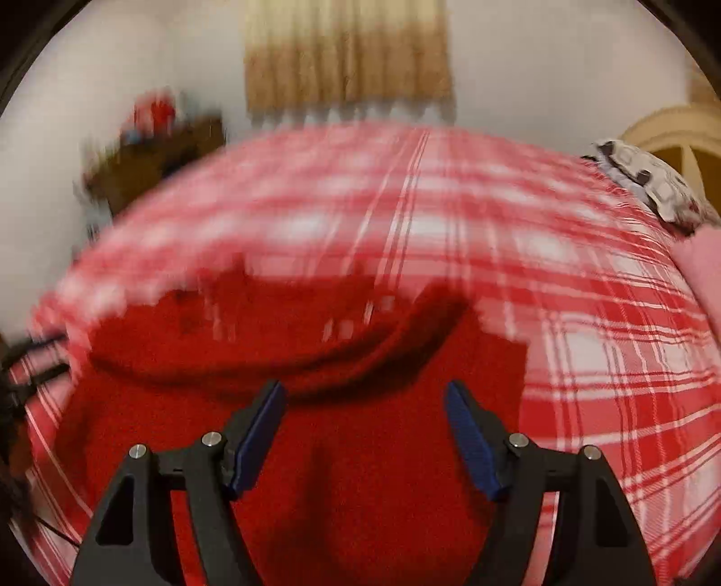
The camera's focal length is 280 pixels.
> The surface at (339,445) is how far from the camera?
around 6.0 inches
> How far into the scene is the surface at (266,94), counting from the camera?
around 56.8 inches
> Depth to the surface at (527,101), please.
around 44.2 inches
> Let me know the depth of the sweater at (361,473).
around 5.5 inches
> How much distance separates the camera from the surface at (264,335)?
around 8.6 inches
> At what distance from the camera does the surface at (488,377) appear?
around 7.0 inches
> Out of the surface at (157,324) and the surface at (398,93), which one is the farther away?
the surface at (398,93)
